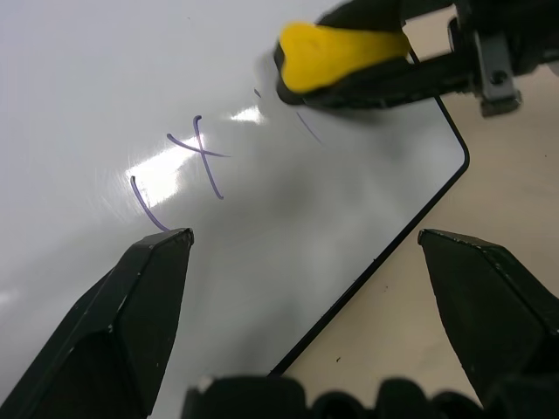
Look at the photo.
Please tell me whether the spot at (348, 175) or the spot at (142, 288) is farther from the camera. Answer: I'd go with the spot at (348, 175).
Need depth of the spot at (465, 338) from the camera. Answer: Depth: 8.1cm.
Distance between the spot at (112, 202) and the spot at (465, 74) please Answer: Somewhere around 15.0cm.
